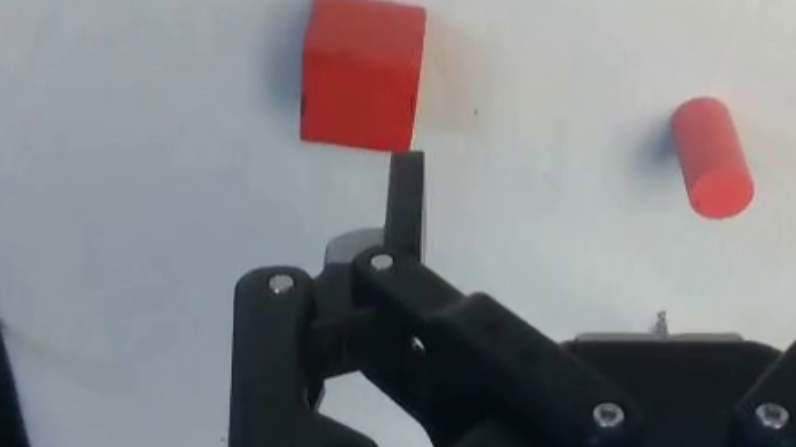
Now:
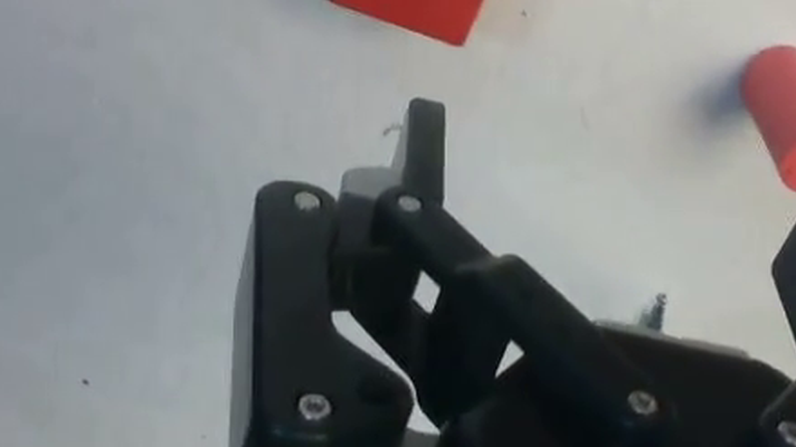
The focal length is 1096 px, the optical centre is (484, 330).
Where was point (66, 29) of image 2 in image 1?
[144, 184]
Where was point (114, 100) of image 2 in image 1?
[190, 228]
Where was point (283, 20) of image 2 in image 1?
[295, 150]
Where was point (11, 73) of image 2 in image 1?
[115, 221]
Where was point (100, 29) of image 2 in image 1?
[168, 180]
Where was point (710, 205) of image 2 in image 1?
[681, 232]
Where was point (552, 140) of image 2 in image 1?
[529, 202]
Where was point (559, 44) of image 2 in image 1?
[511, 128]
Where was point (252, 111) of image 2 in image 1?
[290, 219]
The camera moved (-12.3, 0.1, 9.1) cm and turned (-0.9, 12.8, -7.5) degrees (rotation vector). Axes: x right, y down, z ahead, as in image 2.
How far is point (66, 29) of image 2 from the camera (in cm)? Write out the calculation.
Match in image 1: (144, 184)
Lens distortion: small
Corrected for the turn = (144, 184) rotated by (0.9, -12.8, 7.5) degrees = (-124, 86)
Parallax in x = -124 - 66 = -190 px
Pixels from centre = -124 - 484 = -608 px
Depth = (focal length · move right - pixels from centre · move ahead) / parallax = (1096 · (-12.3) - (-608) · 9.1) / (-190) = (-13480.8 - (-5532.8)) / (-190) = -7948 / (-190) = 41.8 cm
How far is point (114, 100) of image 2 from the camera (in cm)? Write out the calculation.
Match in image 1: (190, 228)
Lens distortion: small
Corrected for the turn = (190, 228) rotated by (0.9, -12.8, 7.5) degrees = (-75, 143)
Parallax in x = -75 - 114 = -189 px
Pixels from centre = -75 - 484 = -559 px
Depth = (focal length · move right - pixels from centre · move ahead) / parallax = (1096 · (-12.3) - (-559) · 9.1) / (-189) = (-13480.8 - (-5086.9)) / (-189) = -8393.9 / (-189) = 44.4 cm
